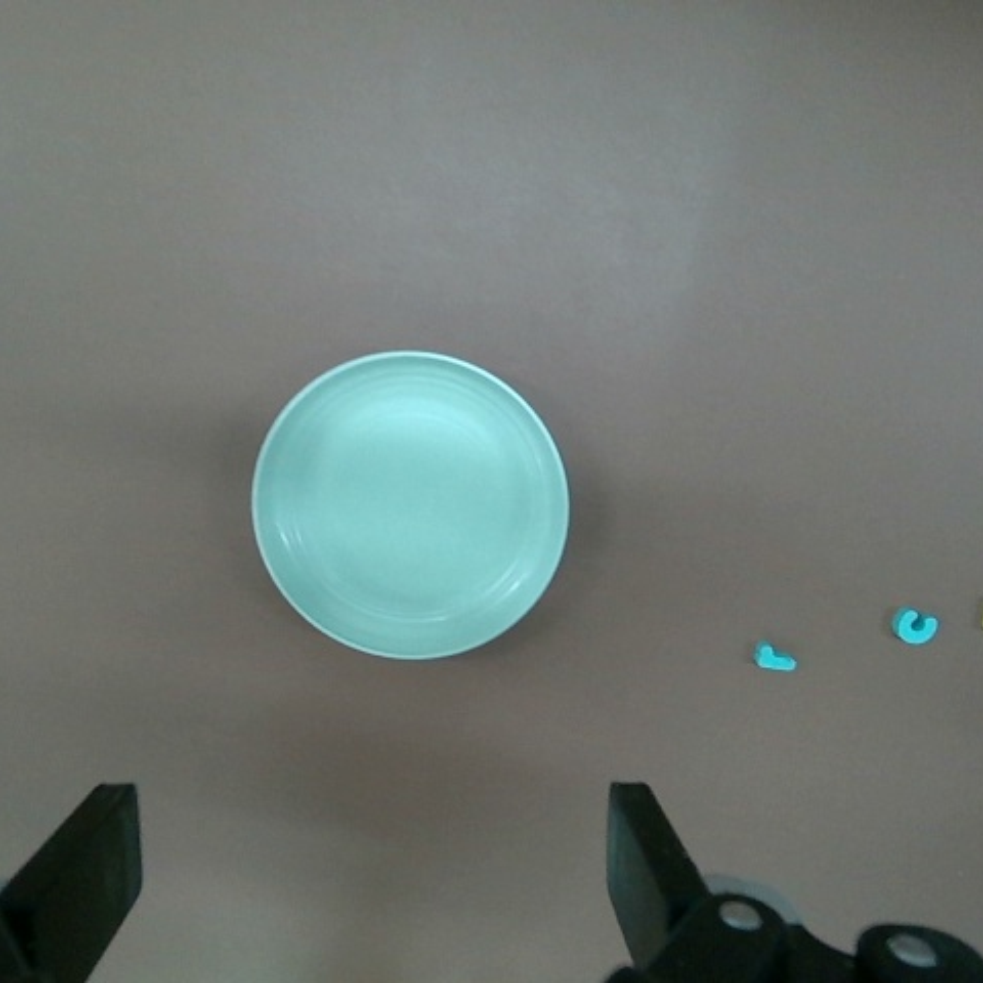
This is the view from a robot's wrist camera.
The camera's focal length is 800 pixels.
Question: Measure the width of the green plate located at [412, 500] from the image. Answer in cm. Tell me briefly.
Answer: It measures about 19.7cm.

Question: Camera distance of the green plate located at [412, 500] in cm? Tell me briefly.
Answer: Maybe 51.6cm.

